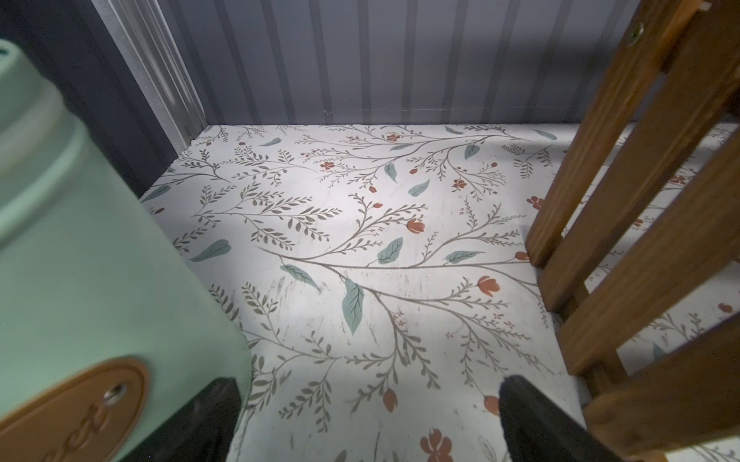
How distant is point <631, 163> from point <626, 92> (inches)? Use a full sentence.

Measured point to point, point <626, 92> and point <631, 163> are 1.3 in apart.

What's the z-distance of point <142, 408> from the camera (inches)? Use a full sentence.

The z-distance from the camera to point <142, 408> is 3.5 in.

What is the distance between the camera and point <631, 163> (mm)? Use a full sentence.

The depth of point <631, 163> is 125 mm.

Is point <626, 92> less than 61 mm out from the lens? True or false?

False.

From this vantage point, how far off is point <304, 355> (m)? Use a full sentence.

Point <304, 355> has a depth from the camera of 0.172 m.

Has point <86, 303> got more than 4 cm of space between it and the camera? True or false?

True.

